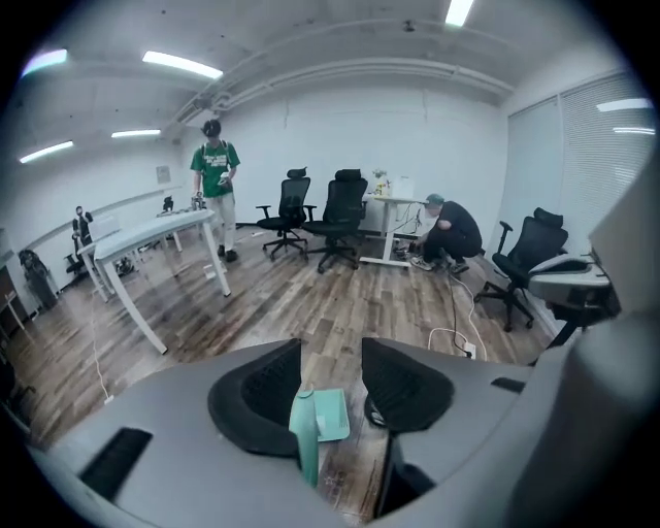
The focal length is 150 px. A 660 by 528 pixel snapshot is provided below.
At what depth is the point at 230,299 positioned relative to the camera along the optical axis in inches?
46.78

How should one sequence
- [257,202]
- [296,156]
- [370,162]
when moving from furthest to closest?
[257,202], [296,156], [370,162]

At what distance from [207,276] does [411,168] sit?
10.325ft

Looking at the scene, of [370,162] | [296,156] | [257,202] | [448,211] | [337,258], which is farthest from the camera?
[257,202]

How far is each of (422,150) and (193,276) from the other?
11.714ft

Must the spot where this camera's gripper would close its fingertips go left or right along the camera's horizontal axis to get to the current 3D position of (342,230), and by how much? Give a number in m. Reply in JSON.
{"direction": "right", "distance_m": 0.108}

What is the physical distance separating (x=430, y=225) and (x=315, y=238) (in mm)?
1953

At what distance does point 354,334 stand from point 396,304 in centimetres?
45.3

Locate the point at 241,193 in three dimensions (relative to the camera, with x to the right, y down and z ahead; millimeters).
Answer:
(-2038, -1601, 3116)

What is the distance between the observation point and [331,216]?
184.3 centimetres

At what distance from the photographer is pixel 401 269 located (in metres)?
1.634

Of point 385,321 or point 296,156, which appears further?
point 296,156

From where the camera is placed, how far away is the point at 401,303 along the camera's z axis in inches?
45.53

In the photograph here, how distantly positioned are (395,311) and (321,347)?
0.603 metres

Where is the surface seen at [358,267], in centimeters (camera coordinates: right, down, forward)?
(29.9, 5.2, 164.5)

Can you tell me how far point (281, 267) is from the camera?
167.4 cm

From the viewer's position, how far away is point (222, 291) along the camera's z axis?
4.196ft

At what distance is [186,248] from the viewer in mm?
2301

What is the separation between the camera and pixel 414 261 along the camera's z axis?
1769 mm

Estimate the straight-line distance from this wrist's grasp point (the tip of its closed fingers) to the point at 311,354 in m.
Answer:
0.839

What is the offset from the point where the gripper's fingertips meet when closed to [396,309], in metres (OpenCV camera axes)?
(0.492, 0.305, 0.989)

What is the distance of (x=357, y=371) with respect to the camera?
0.705 m

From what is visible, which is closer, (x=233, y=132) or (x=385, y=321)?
(x=385, y=321)

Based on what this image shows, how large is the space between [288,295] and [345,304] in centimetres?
48.3

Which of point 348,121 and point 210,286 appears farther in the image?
point 348,121

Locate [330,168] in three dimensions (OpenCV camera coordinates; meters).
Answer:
(0.000, -1.622, 2.428)

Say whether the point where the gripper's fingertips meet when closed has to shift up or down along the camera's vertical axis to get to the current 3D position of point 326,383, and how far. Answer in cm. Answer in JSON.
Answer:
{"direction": "down", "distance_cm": 54.3}
